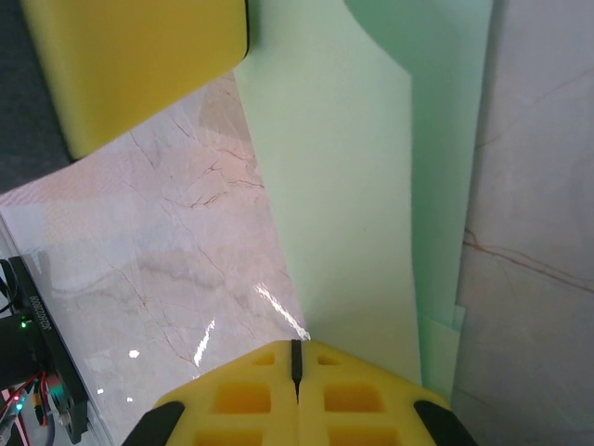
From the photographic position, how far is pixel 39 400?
1.140 feet

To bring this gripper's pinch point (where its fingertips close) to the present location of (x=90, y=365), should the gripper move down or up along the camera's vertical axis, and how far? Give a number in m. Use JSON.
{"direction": "down", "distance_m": 0.067}

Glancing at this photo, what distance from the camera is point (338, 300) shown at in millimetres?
83

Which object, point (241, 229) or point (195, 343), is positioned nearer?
point (241, 229)

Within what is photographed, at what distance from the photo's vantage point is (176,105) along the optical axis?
11.7cm

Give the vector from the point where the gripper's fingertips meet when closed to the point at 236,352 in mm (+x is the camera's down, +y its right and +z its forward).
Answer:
(7, -20, 27)

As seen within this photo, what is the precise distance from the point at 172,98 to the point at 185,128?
0.180 ft

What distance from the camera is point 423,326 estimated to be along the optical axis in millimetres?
69

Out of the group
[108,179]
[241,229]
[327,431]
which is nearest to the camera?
[327,431]

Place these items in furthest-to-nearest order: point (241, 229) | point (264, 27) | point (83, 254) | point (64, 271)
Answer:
point (64, 271), point (83, 254), point (241, 229), point (264, 27)

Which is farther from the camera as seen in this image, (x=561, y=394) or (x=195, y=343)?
(x=195, y=343)

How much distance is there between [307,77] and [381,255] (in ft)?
0.130

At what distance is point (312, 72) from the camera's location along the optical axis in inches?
2.93

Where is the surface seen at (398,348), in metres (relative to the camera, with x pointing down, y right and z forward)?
(0.025, 0.022, 0.074)

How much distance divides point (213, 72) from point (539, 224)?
2.39 inches

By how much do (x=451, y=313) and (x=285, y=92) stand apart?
2.20 inches

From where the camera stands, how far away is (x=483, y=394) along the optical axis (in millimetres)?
64

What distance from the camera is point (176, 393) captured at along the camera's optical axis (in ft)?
0.218

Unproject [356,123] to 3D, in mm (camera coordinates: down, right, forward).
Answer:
(-20, 12, 71)

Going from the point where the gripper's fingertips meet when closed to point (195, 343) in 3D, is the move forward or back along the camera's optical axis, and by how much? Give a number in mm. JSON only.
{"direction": "forward", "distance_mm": 45}

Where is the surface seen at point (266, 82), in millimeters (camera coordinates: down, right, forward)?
(-32, -6, 82)

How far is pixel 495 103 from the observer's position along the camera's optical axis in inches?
2.16

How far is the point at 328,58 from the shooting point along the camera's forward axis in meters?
0.072

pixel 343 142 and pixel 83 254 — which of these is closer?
pixel 343 142

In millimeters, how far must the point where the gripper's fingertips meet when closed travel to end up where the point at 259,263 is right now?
28

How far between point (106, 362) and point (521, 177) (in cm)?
25.3
